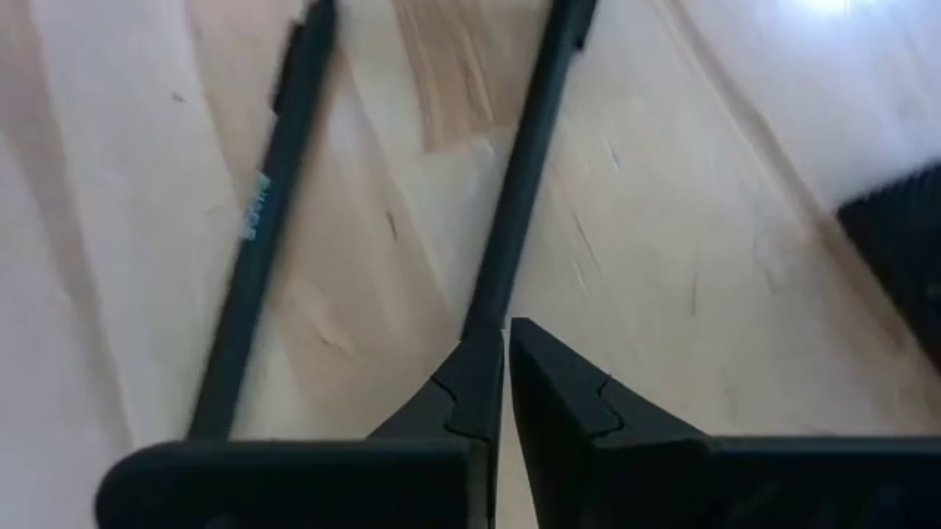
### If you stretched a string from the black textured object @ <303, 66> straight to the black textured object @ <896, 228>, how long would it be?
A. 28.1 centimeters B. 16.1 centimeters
B.

